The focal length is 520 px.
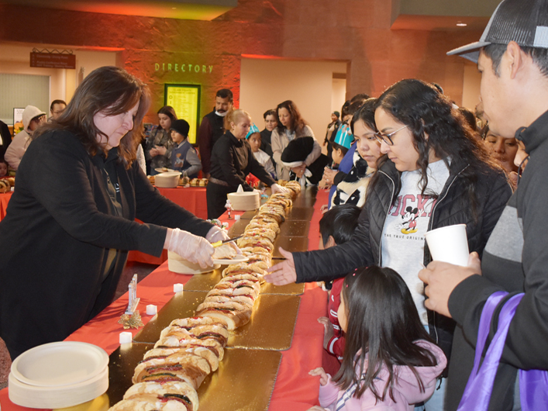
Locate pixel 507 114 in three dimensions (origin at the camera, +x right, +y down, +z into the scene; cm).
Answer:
(46, -18, 104)

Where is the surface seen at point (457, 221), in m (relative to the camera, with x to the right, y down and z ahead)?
(0.59, 0.05, 1.68)

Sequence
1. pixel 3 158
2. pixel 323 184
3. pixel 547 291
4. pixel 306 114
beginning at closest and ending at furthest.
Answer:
pixel 547 291
pixel 323 184
pixel 3 158
pixel 306 114

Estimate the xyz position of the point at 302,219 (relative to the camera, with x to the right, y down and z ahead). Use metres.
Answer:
(0.22, 0.11, 4.06)

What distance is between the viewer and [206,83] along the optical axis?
10180mm

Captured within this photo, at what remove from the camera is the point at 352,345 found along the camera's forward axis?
156cm

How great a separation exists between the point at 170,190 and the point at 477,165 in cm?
444

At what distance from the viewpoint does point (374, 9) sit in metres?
10.5

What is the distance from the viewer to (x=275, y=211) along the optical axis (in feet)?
12.9

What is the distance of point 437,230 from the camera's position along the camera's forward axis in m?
1.12

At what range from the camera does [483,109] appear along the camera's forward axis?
3.60ft

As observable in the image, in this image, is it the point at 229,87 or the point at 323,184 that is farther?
the point at 229,87

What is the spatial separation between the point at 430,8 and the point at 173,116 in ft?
17.2

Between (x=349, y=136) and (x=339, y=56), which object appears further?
(x=339, y=56)

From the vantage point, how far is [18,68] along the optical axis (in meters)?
13.5

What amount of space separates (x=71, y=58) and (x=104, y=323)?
30.0 ft

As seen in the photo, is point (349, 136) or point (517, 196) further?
point (349, 136)

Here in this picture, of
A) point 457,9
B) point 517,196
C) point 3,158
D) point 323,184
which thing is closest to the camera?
point 517,196

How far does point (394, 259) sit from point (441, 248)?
69 centimetres

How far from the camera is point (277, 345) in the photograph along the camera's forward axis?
1744 millimetres

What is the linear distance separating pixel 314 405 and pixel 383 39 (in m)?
10.1

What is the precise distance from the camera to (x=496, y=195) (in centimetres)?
170

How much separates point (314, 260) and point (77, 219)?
868mm
